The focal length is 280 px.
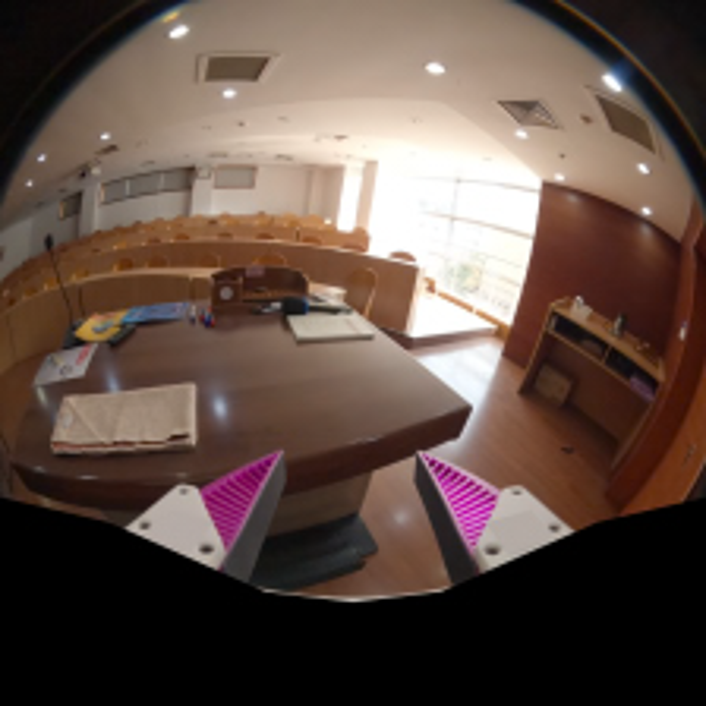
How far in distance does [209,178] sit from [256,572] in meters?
7.761

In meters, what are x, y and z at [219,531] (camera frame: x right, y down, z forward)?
(-0.047, 0.063, 0.072)

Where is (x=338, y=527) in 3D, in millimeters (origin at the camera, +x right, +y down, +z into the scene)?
(-70, 843, 1127)

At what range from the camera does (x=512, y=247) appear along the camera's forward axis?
3.735m

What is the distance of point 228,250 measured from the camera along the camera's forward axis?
3041 millimetres

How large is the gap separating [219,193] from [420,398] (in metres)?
7.496

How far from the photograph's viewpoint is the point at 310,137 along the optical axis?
10.751 ft

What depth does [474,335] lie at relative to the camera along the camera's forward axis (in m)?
3.940

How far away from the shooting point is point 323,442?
18.63 inches

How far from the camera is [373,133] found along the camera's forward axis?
9.373 ft

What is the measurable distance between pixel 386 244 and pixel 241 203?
13.096ft

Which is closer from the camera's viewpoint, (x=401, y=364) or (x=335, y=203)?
(x=401, y=364)

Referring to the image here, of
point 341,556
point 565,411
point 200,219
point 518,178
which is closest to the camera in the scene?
point 341,556

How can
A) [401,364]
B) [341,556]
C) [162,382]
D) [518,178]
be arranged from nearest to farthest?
[162,382] → [401,364] → [341,556] → [518,178]

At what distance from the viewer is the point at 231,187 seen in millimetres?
5733

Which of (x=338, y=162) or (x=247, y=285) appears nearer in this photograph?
(x=247, y=285)

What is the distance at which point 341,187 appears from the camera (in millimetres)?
6135

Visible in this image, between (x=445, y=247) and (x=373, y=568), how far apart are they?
5.326 metres

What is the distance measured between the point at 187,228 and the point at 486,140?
496.8 centimetres

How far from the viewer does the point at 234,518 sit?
0.084m

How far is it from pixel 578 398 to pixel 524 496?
3.736 metres

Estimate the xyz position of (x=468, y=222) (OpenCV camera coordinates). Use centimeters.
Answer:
(210.3, -238.5, 435.7)

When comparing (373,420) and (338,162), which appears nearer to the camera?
(373,420)
